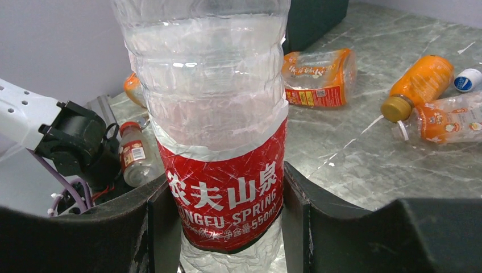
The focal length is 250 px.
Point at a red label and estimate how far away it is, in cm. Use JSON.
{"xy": [228, 190], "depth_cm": 9.3}
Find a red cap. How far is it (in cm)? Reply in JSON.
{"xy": [128, 124], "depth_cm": 48.4}
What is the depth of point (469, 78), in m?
0.378
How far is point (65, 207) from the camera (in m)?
0.427
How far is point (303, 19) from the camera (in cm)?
50.8
